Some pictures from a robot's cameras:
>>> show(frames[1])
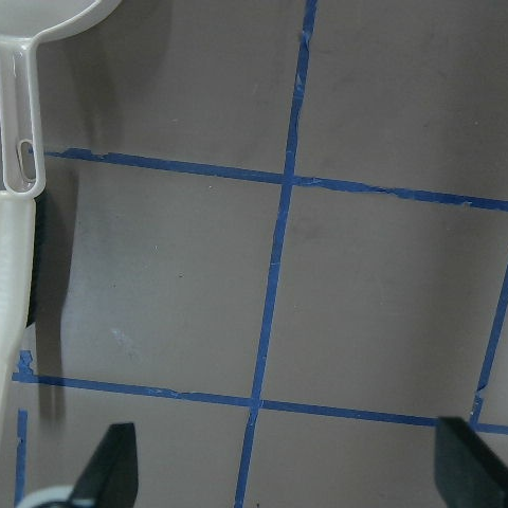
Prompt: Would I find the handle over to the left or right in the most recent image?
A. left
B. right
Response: A.

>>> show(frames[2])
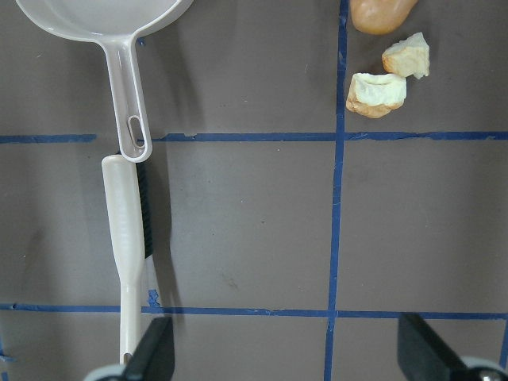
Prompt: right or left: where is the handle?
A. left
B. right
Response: A.

